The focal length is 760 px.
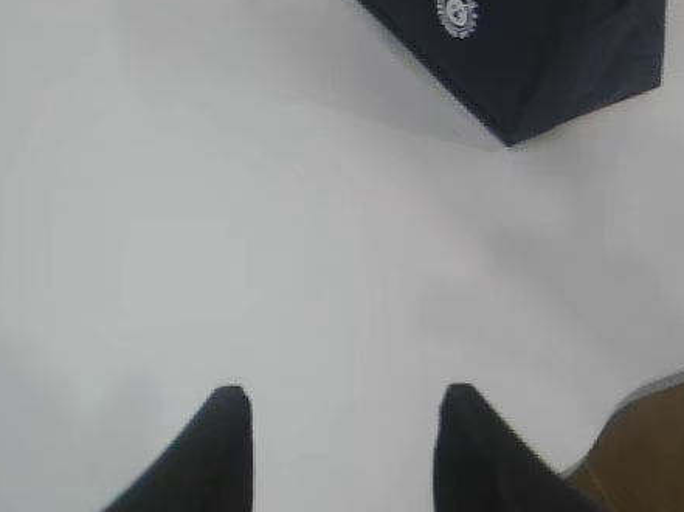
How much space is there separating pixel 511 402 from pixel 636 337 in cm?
7.5

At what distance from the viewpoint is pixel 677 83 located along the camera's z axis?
0.49m

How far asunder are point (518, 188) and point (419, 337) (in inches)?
4.63

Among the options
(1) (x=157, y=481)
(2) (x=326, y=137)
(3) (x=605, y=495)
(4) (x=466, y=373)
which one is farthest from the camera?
(3) (x=605, y=495)

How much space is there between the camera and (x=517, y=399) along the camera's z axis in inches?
14.58

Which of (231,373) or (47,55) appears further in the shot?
(47,55)

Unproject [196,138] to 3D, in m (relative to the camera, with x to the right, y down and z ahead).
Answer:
(-0.092, -0.074, 0.479)

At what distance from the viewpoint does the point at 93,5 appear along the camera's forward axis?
1.848ft

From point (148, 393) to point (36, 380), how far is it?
5.8 centimetres

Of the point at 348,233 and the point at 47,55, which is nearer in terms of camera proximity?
the point at 348,233

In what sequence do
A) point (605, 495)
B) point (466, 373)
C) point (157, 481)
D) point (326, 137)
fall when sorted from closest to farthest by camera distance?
point (157, 481) → point (466, 373) → point (326, 137) → point (605, 495)

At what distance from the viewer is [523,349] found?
38.6 cm

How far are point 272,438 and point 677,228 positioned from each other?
24.9 centimetres

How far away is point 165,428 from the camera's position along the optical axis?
365 millimetres

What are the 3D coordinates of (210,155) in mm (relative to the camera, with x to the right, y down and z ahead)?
(-82, -62, 470)

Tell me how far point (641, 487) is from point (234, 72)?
82.9cm

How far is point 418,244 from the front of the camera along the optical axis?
16.76 inches

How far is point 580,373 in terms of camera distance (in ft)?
1.24

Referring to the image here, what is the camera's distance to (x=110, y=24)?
550 millimetres

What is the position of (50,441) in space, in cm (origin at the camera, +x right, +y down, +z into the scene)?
(-13.8, 8.8, 36.3)

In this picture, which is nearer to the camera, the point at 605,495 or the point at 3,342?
the point at 3,342

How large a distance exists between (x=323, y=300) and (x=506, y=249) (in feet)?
0.35

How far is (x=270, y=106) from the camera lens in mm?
496
